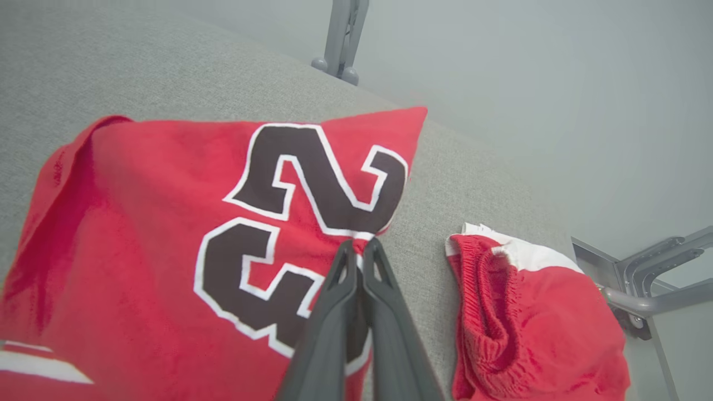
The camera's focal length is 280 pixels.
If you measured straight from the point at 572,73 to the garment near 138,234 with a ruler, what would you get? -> About 719 mm
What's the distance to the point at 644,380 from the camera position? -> About 666 mm
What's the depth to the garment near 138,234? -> About 136 mm
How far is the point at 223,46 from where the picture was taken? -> About 331 mm
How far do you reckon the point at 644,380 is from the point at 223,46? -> About 1157 mm
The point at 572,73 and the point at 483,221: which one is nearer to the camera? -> The point at 483,221
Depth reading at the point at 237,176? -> About 129 mm
